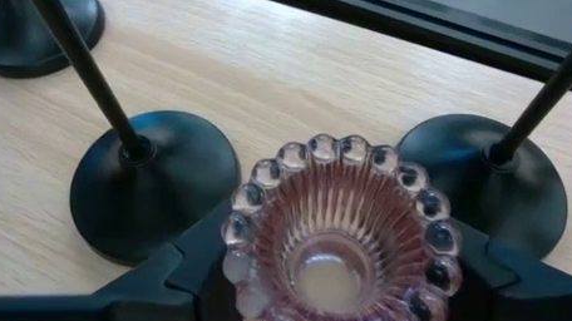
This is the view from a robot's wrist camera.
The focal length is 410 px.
camera range gap the point at 493,196 over the point at 542,94: 0.031 meters
camera depth of the point at 8,139: 0.186 meters
the point at 200,58 vs the point at 398,250 closest: The point at 398,250
the point at 354,159/the point at 162,45 farther from lens: The point at 162,45
